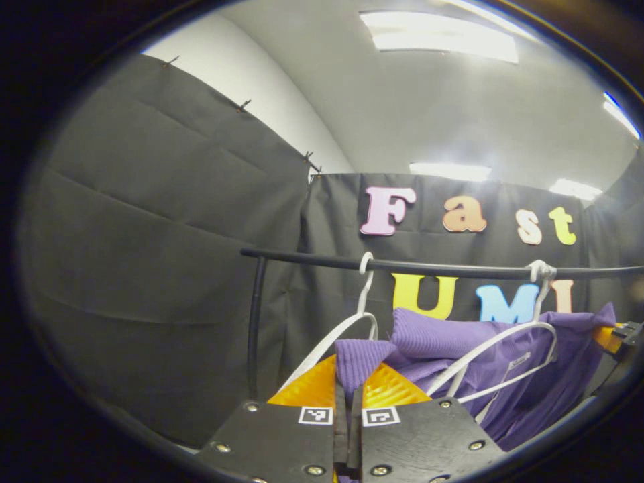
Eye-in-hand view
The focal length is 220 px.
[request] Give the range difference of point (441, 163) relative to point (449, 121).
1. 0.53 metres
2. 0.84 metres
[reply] 2.
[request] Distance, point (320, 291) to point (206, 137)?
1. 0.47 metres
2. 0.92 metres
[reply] 2.
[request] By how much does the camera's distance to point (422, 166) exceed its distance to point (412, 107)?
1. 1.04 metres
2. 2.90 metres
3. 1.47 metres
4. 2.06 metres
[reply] 1.
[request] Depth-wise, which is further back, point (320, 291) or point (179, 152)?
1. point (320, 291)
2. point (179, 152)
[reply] 1.
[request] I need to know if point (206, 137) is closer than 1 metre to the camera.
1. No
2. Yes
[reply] 2.
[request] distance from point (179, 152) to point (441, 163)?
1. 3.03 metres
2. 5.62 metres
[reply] 1.
